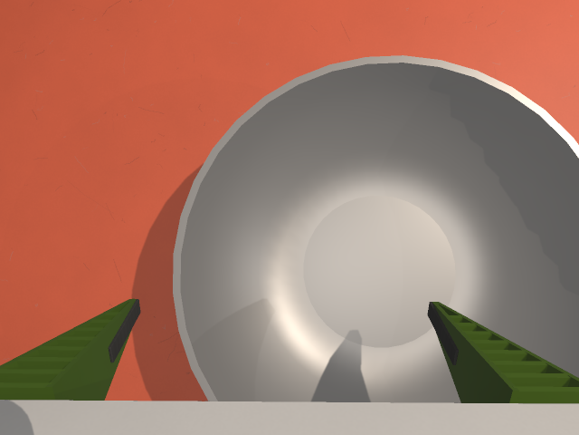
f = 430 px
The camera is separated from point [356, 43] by 220 millimetres.
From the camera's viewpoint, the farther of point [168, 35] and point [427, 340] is point [168, 35].
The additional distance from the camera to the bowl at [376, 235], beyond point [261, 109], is 31 millimetres.
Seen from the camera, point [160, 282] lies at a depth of 210 millimetres.
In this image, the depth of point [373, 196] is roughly 205 millimetres.
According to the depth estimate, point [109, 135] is 221 millimetres from the camera.
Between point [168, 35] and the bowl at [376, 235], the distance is 148 millimetres.
